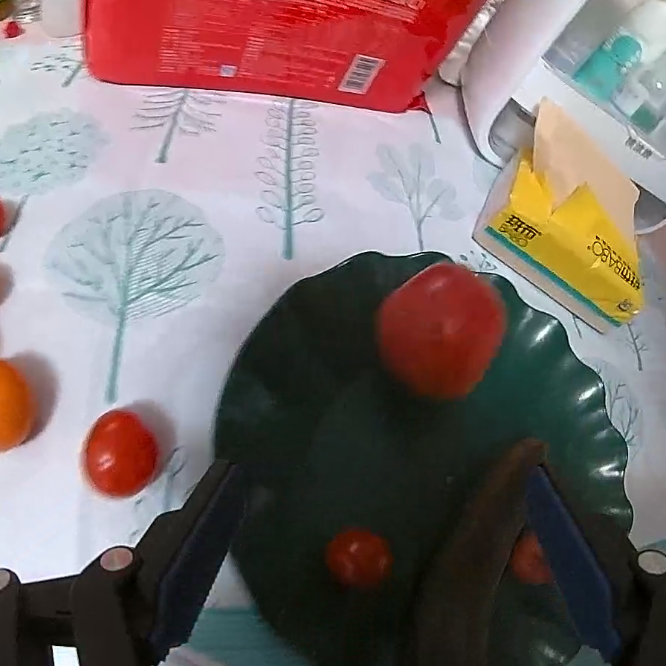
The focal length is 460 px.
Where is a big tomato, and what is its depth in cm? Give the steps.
Location: (438, 331)
Endpoints: (399, 287), (485, 372)
Span in pixels = sqrt((485 - 399)**2 + (372 - 287)**2) = 121 px
Actual span ~ 5.4 cm
Depth = focal length * actual span / span in pixels = 460 * 5.4 / 121 = 20.5 cm
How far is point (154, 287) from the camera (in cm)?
21.3
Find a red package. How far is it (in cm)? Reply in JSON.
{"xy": [190, 1], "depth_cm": 20.7}
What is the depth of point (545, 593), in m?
0.213
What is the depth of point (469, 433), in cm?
24.5
